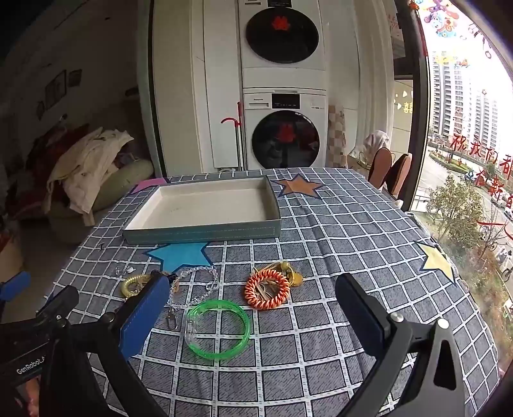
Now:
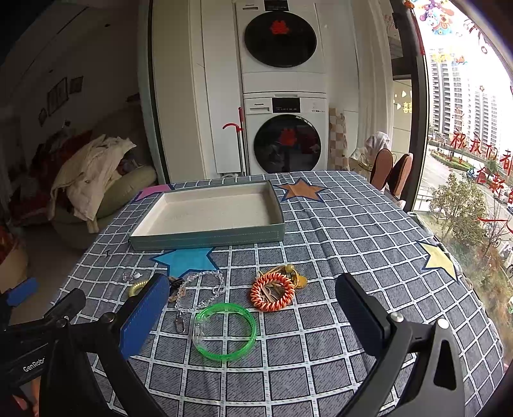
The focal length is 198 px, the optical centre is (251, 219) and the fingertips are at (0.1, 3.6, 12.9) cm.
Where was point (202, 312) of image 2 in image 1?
[195, 309]
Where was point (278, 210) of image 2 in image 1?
[275, 206]
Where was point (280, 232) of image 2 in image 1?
[276, 228]
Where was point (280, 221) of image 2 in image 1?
[276, 217]
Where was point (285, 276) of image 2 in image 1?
[281, 274]
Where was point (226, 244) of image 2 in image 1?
[221, 240]
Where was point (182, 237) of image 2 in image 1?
[176, 231]
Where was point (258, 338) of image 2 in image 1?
[251, 336]
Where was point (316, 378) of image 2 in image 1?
[310, 379]
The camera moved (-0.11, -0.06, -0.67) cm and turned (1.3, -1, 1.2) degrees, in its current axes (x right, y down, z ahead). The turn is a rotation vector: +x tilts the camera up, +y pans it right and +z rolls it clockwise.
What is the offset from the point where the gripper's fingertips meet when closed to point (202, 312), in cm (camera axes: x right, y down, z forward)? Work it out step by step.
Match in image 1: (195, 309)
Lens distortion: too large to triangulate
Depth by eye ≈ 21.1 cm
Right of the camera ≈ -5.8 cm
Down from the camera ≈ 11.1 cm
Offset = (right, down, depth) − fingertips = (-5.8, 11.1, 21.1) − (0.1, 3.6, 12.9) = (-5.9, 7.5, 8.2) cm
Between the fingers? no
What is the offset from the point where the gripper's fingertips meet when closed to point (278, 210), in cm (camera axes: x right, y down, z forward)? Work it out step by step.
Match in image 1: (275, 206)
Lens distortion: small
Without the rotation = (275, 206) rotated by (-1.3, 1, -1.2) degrees = (278, 210)
Parallax in x = 278 − 278 = 0 px, too small to triangulate
Depth by eye ≈ 38.5 cm
Right of the camera ≈ 5.4 cm
Down from the camera ≈ -1.6 cm
Offset = (right, down, depth) − fingertips = (5.4, -1.6, 38.5) − (0.1, 3.6, 12.9) = (5.3, -5.2, 25.6) cm
Between the fingers? no
